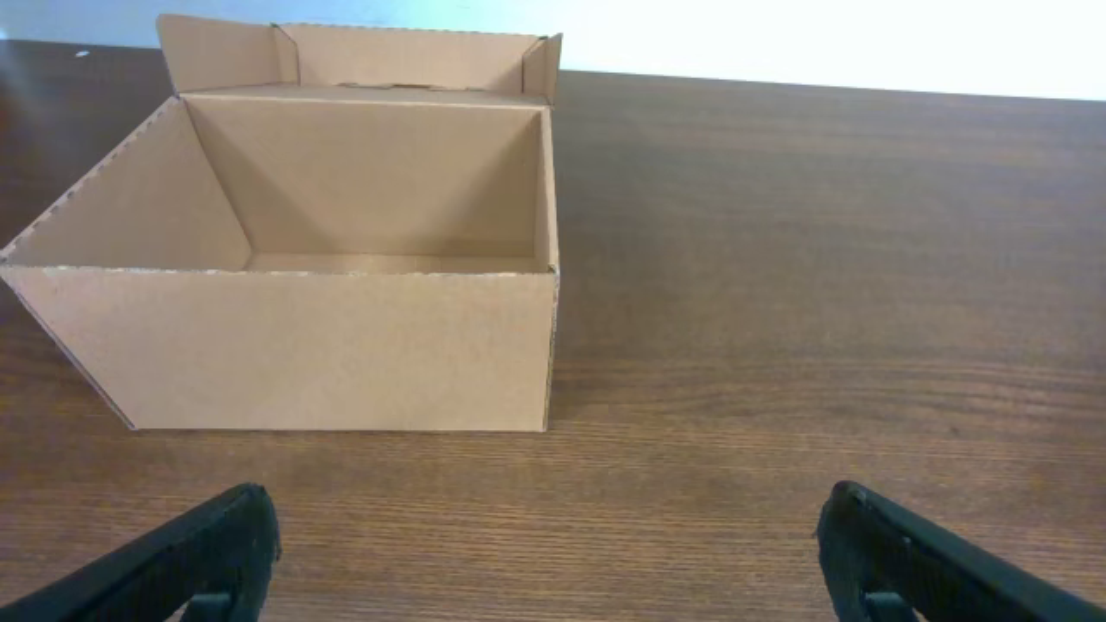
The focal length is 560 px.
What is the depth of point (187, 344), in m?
0.216
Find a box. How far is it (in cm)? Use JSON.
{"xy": [286, 275], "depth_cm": 19.3}
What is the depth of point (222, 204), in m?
0.324
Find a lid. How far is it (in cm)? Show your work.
Position in the image: (225, 54)
Edges: (165, 53), (556, 73)
Size in the image = sqrt((556 - 165)**2 + (73 - 53)**2) = 392 px
True size ~ 23.4 cm
Depth = focal length * true size / size in the image = 560 * 23.4 / 392 = 33.4 cm
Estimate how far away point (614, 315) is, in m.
0.327
